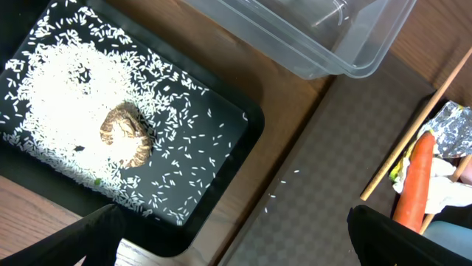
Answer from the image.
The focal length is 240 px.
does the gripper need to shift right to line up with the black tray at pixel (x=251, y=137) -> Yes
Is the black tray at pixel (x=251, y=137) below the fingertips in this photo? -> No
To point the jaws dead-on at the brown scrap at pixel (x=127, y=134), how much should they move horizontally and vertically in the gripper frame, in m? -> Left by 0.113 m; down by 0.037 m
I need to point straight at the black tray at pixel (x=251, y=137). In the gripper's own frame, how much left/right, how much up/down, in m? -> Right by 0.016 m; down by 0.056 m
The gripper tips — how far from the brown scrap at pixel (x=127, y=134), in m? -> 0.190 m
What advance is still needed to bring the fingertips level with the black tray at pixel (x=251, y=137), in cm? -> 18.1 cm
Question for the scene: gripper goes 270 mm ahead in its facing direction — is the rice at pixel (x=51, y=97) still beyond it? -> No
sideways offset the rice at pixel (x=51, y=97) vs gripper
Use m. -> Left by 0.198 m
